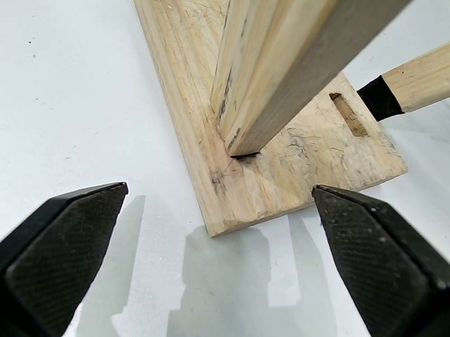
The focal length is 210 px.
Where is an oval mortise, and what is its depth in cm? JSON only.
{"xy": [358, 130], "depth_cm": 14.6}
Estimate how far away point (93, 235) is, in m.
0.075
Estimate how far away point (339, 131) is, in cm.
12.6
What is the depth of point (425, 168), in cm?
19.2
